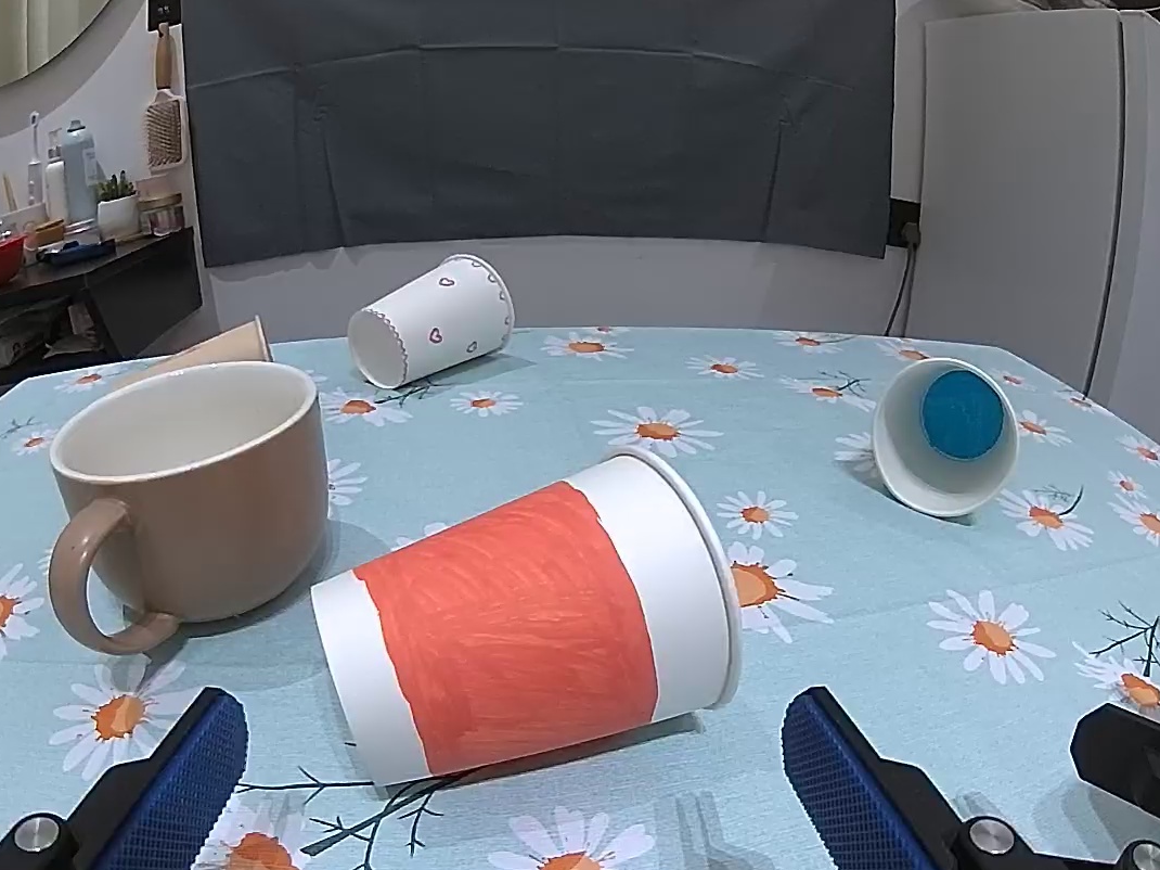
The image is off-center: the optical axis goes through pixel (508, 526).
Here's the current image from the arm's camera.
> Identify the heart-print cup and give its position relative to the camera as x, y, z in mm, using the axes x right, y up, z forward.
(-47, 112, 394)
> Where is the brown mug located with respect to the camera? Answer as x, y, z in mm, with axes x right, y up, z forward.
(-89, 3, 176)
